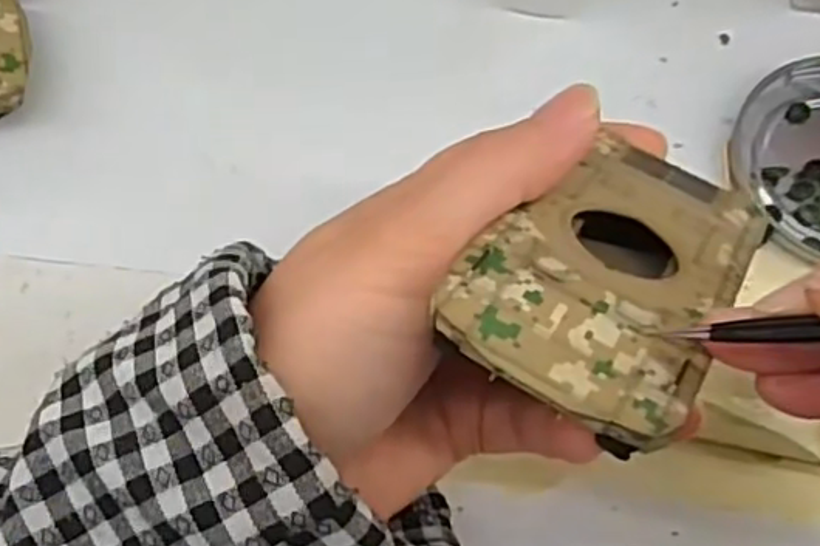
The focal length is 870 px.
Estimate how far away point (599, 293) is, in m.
0.177
